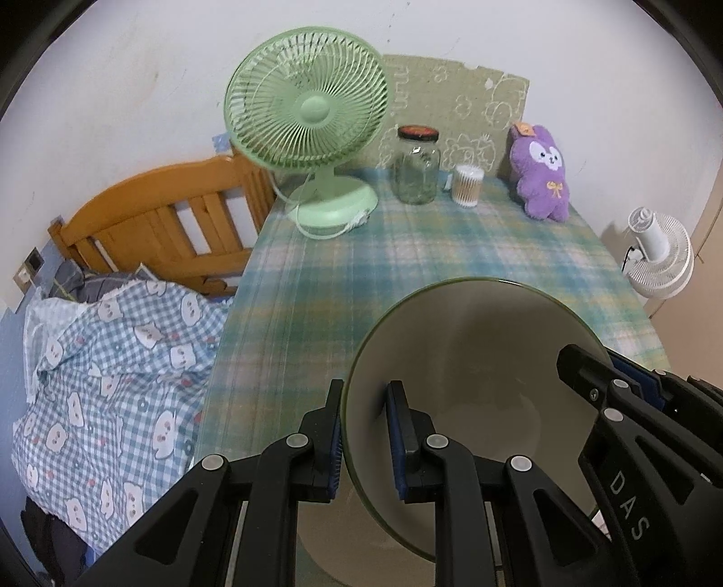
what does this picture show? a robot gripper with a round, pale dish over a plaid-covered table that has a few household items at the back.
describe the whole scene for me a black robot gripper is at a large, round, pale plate or bowl above a table with a pastel plaid cover. toward the back of the table are a green fan, a glass jar with a dark lid, a small container of cotton swabs and a purple plush toy, with a small white fan off to the right. on the left there's a wooden bench or chair back and a blue checked cloth with white animal prints, all against a white wall.
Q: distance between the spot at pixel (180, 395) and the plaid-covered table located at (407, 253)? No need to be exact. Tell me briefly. Straight line: 48 cm.
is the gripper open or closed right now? open, around a plate
